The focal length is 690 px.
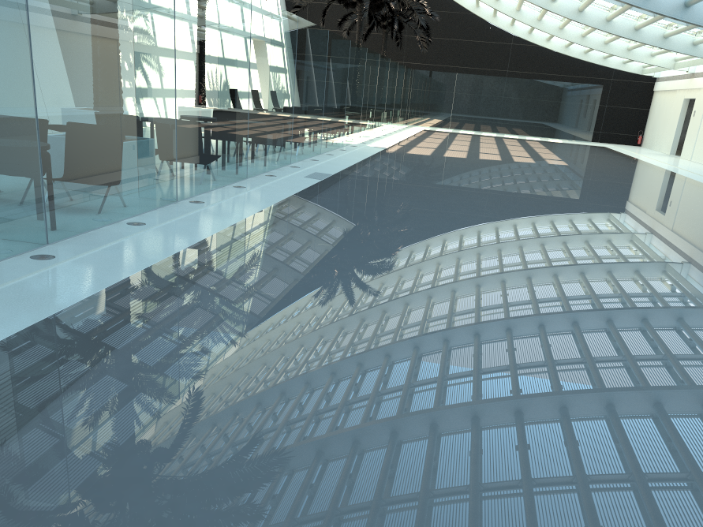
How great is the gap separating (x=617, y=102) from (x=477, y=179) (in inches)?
979

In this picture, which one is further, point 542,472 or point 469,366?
point 469,366

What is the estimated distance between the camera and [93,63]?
22.1 ft

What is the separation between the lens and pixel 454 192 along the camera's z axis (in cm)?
1256

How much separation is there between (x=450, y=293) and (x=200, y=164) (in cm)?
489

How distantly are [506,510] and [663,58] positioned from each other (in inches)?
1224

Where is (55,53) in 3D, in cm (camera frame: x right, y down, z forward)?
(-249, -174, 613)

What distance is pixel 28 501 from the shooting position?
2.46 meters

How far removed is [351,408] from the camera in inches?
138

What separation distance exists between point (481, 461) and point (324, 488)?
0.79 m

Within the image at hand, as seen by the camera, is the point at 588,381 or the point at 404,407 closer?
the point at 404,407

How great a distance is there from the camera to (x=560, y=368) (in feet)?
14.3

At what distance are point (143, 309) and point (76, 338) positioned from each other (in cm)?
69

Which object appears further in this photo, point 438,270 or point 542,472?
point 438,270

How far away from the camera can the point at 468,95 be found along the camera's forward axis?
36564 mm

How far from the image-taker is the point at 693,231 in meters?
10.5

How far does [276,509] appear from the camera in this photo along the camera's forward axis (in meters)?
2.55

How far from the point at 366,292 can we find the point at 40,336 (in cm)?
258

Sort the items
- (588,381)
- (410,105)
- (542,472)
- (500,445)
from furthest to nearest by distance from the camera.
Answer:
(410,105), (588,381), (500,445), (542,472)

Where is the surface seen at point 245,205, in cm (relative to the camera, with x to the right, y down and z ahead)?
(-139, -74, 930)

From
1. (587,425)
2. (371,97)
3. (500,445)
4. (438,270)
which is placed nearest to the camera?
(500,445)

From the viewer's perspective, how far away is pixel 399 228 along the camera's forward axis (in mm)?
8712

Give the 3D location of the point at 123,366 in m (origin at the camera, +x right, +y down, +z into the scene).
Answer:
(-1.28, 0.57, 3.79)
